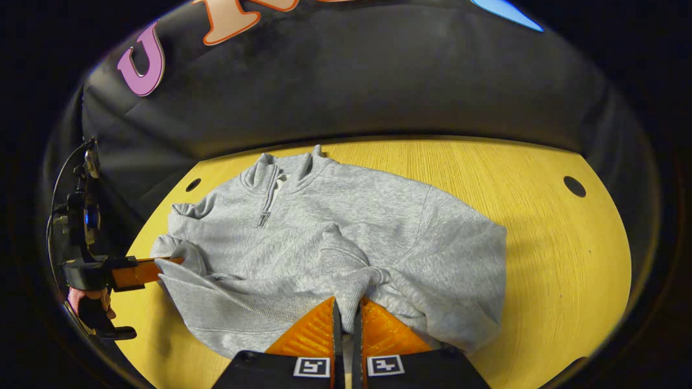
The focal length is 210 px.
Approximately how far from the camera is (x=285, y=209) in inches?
10.99

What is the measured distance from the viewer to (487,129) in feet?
1.109

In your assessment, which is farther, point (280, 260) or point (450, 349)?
point (280, 260)

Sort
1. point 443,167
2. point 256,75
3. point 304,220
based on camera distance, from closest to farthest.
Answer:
point 304,220
point 443,167
point 256,75

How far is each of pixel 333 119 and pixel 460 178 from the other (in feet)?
0.902

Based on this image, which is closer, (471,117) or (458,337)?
(458,337)

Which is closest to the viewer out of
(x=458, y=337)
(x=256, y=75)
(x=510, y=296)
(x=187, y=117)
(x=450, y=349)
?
(x=450, y=349)

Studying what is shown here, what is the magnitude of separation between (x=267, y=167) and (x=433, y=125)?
332 millimetres

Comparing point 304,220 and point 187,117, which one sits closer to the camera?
point 304,220

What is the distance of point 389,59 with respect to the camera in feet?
0.922

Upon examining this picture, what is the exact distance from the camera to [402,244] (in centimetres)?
19.9

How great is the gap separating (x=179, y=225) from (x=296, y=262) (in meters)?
0.237

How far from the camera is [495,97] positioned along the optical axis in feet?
0.919

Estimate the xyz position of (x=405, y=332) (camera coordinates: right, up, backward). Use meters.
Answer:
(0.031, -0.081, -0.082)

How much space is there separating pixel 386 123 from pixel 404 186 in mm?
203

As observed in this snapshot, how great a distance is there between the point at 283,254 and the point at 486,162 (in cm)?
33.6

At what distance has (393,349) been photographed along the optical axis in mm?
68

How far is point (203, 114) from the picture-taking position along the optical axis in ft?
1.304

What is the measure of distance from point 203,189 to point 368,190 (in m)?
0.405

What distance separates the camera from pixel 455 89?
0.972 feet

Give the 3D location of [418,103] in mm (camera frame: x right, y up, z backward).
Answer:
(134, 198, -339)

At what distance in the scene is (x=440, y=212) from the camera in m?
0.211

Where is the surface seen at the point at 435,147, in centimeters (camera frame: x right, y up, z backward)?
(15.7, 9.7, -33.4)
